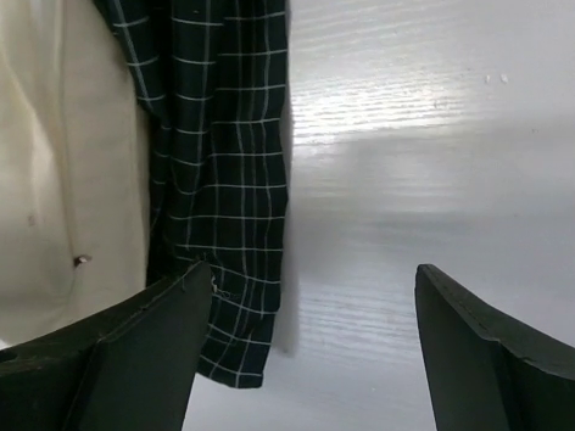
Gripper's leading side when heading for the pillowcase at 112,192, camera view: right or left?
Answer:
left
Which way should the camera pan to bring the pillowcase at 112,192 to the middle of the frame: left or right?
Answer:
left
